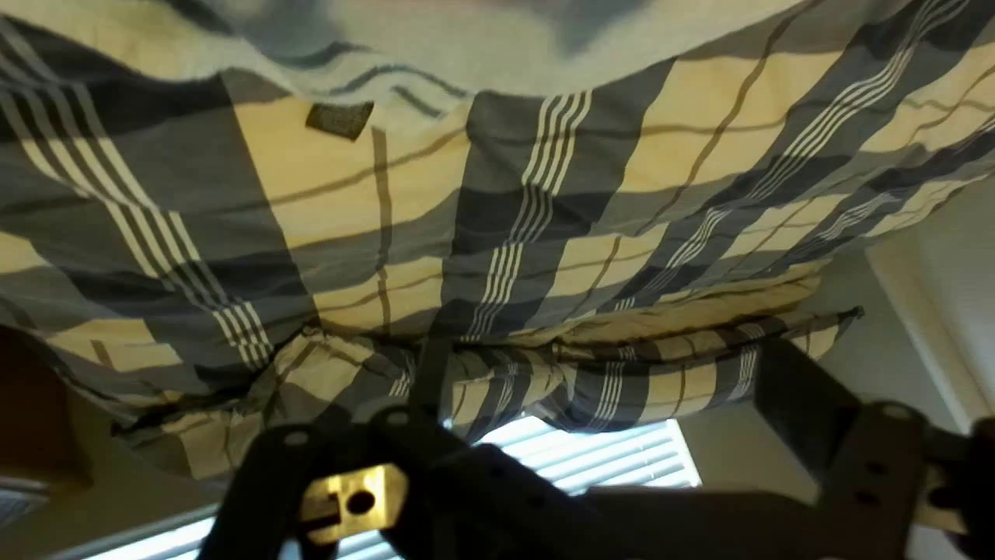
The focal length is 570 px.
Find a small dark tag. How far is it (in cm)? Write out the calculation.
Location: (340, 121)
Endpoints: (305, 121), (367, 121)
Size in the image = 367 − 305 = 62 px
Physical size ≈ 3.4 cm
Depth = focal length × physical size ÷ size in the image = 570 × 3.4 ÷ 62 = 31.3 cm
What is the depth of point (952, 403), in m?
1.290
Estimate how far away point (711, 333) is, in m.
1.232
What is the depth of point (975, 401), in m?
1.274
